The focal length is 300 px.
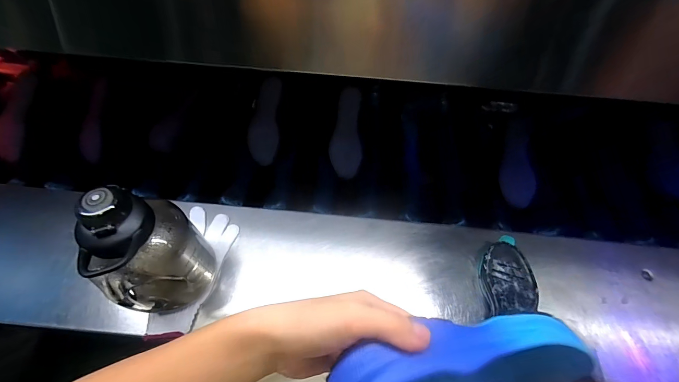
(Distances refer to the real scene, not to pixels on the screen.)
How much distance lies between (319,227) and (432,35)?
45.7cm

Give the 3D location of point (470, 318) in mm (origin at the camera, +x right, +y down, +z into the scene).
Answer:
(209, 204, 484)

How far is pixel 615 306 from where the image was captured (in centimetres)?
51.5

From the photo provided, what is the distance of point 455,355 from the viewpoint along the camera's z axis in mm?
197

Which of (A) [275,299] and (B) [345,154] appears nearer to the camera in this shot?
(A) [275,299]

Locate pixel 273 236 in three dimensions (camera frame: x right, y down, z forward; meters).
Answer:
(-0.119, 0.081, 0.546)

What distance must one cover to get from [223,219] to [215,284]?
11.7 cm

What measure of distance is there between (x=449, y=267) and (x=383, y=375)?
0.381m

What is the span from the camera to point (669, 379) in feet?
1.512

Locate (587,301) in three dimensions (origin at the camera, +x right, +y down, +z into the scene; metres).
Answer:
(0.420, 0.188, 0.513)

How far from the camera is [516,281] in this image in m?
0.508

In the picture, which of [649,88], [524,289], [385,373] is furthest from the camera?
[649,88]

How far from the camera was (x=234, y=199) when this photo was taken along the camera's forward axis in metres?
0.634

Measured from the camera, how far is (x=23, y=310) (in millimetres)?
461

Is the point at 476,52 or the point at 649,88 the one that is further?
the point at 649,88

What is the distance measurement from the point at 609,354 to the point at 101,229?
0.722 metres

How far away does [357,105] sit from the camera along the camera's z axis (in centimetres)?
69.7

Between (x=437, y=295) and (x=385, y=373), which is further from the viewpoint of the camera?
(x=437, y=295)

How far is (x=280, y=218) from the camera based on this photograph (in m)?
0.562

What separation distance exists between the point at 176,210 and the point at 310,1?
0.454 metres

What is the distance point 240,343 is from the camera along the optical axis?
0.658 ft

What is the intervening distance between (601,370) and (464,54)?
598mm

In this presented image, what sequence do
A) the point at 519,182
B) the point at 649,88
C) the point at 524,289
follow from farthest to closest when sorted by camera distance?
1. the point at 649,88
2. the point at 519,182
3. the point at 524,289
